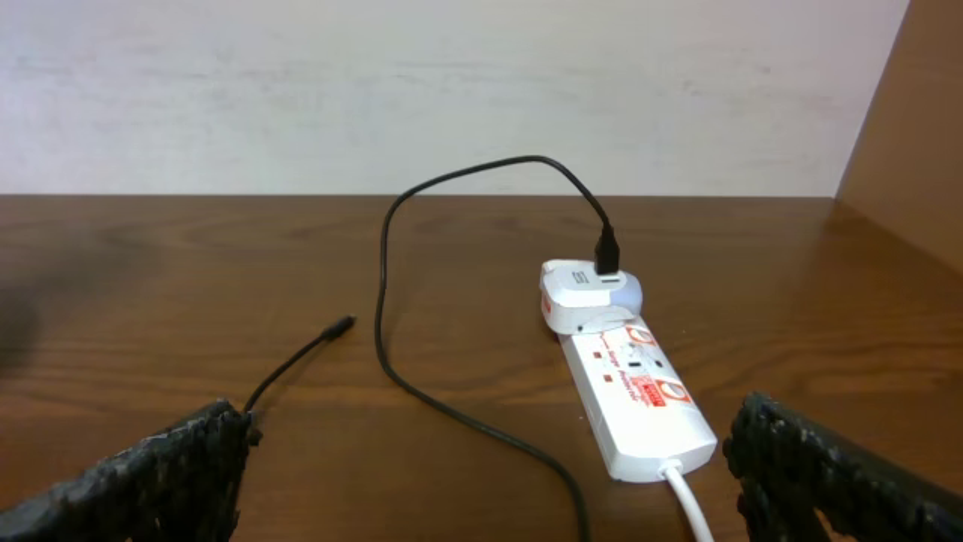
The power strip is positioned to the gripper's right.
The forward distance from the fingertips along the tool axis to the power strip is 14.1 centimetres.
